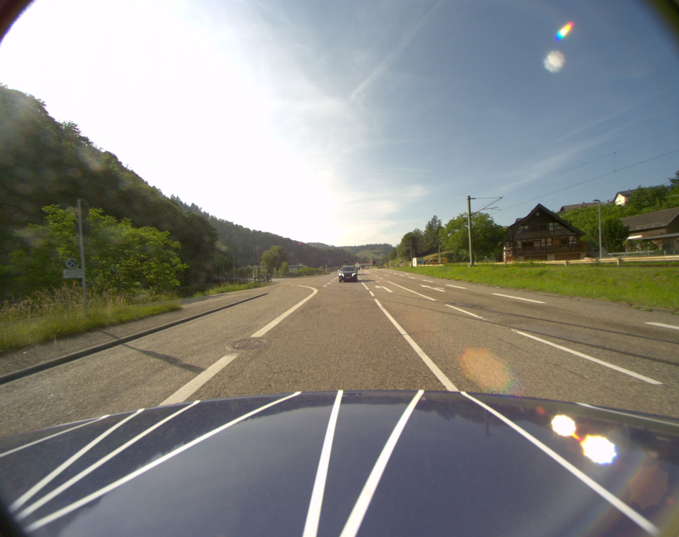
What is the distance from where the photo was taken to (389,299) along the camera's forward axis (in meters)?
11.4

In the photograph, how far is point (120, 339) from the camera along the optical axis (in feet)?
19.0

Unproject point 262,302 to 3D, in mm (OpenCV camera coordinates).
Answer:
(-4059, 1600, 12377)

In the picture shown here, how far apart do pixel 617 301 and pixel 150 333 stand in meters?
14.4

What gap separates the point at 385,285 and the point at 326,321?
1183 cm

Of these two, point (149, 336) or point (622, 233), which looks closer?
point (149, 336)

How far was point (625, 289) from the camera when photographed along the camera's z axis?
937 cm

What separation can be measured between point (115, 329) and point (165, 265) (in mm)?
16473

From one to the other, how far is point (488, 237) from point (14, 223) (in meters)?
89.3

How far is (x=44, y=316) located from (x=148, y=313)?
7.30 feet

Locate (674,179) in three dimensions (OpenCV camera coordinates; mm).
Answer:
(85777, -23559, 61218)

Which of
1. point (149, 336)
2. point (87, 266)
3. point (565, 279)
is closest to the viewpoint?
point (149, 336)

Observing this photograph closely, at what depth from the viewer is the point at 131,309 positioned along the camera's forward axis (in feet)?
24.6

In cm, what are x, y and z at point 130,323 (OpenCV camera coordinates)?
(-633, 158, 717)

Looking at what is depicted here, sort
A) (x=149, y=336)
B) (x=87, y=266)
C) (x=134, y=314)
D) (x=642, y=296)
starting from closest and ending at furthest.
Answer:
(x=149, y=336) < (x=134, y=314) < (x=642, y=296) < (x=87, y=266)

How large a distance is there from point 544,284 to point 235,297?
1723 centimetres

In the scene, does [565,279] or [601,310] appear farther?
[565,279]

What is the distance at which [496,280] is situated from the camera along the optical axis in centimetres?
1622

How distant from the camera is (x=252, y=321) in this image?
25.6 feet

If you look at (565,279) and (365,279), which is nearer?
(565,279)

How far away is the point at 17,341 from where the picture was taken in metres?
4.83

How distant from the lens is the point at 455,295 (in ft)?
40.5

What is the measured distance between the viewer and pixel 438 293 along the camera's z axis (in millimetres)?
13460
